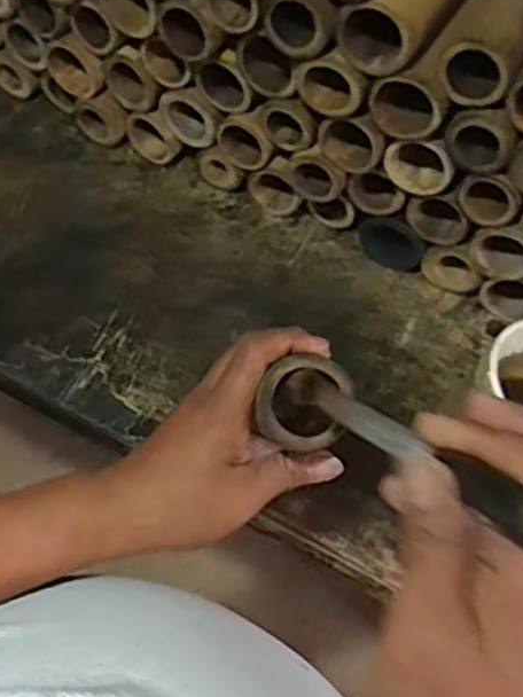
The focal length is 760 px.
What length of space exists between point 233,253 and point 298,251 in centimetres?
6.0

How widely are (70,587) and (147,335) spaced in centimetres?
26.7

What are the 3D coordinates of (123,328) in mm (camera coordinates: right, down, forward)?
(-117, -17, 633)

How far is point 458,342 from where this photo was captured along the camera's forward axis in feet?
2.153

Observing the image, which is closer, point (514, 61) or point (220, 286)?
point (514, 61)

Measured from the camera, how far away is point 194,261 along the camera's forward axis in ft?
2.228

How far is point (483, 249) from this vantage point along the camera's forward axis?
0.621m

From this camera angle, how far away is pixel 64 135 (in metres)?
0.744

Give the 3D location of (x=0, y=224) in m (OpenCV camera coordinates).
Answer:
(-0.235, -0.112, 0.671)

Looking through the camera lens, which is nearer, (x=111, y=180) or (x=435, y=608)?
(x=435, y=608)

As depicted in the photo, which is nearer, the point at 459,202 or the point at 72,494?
the point at 72,494

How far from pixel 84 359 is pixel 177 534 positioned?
9.83 inches

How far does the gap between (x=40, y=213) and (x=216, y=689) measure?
482 mm

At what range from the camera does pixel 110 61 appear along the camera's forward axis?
664 mm

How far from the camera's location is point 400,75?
52.9 cm

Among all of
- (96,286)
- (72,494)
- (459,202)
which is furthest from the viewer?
(96,286)

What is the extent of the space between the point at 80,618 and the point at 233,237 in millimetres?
411

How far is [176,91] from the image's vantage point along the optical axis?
0.659 m

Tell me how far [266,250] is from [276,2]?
225mm

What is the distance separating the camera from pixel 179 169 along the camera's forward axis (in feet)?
2.420

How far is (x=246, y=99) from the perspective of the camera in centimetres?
62.9

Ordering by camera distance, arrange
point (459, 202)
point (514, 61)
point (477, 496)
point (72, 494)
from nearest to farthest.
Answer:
point (477, 496) → point (72, 494) → point (514, 61) → point (459, 202)

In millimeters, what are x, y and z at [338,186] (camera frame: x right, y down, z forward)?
(65, -137, 643)
